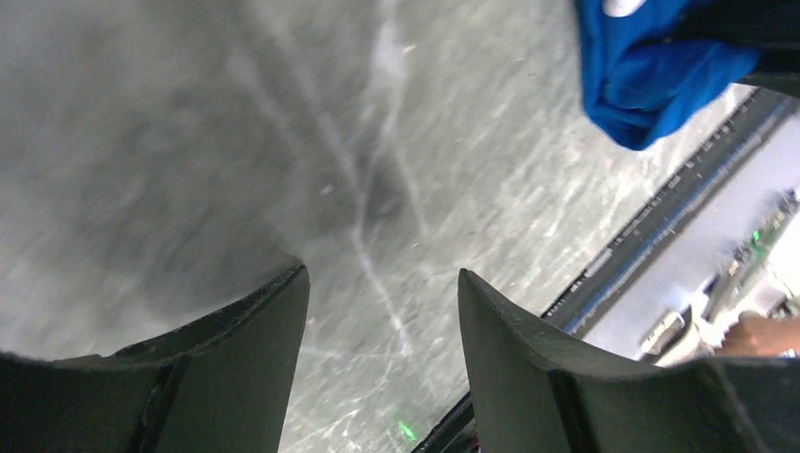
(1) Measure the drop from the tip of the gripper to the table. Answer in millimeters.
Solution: The drop is 19 mm.
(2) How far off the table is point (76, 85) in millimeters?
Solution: Its height is 0 mm.
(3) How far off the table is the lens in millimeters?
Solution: The camera is at 110 mm.
